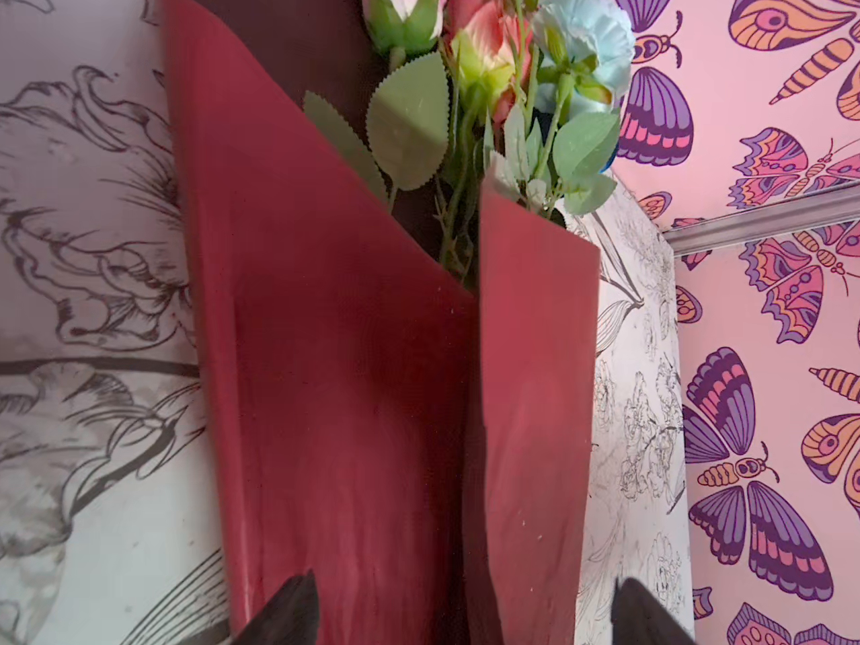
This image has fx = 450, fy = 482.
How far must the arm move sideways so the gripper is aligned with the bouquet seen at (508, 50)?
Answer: I'd say 3.1 cm to the right.
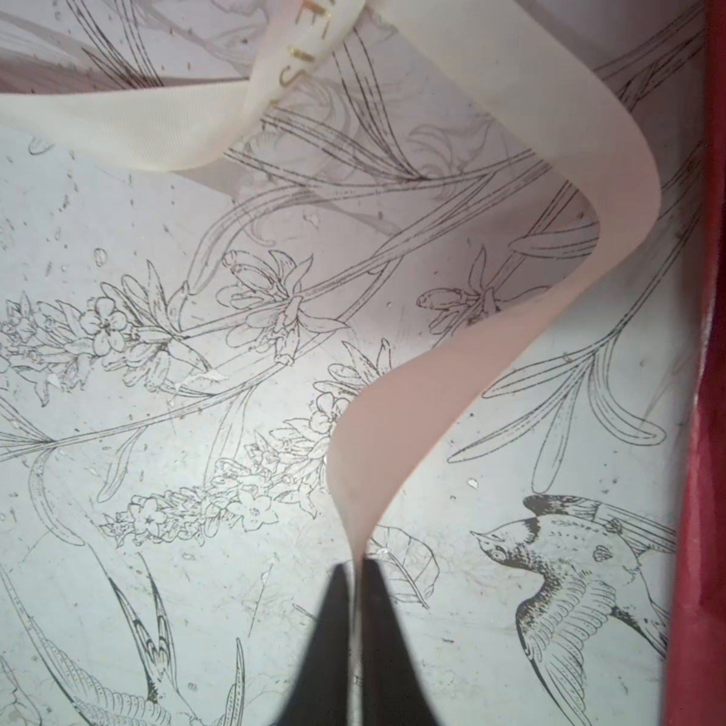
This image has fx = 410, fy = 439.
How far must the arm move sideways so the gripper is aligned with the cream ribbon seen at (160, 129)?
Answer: I'd say 6.7 cm to the left.
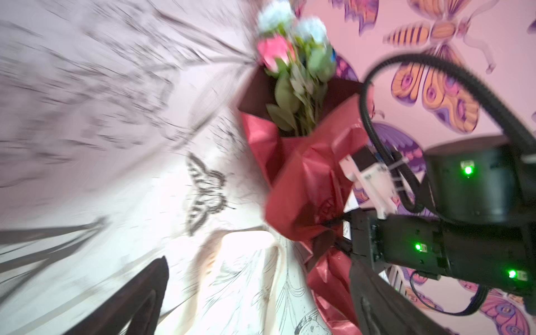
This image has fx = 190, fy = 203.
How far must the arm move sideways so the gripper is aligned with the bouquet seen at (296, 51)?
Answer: I'd say 7.7 cm to the right.
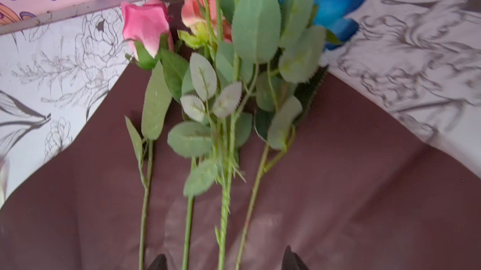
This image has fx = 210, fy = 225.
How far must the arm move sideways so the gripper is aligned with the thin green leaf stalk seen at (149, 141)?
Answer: I'd say 8.0 cm to the left.
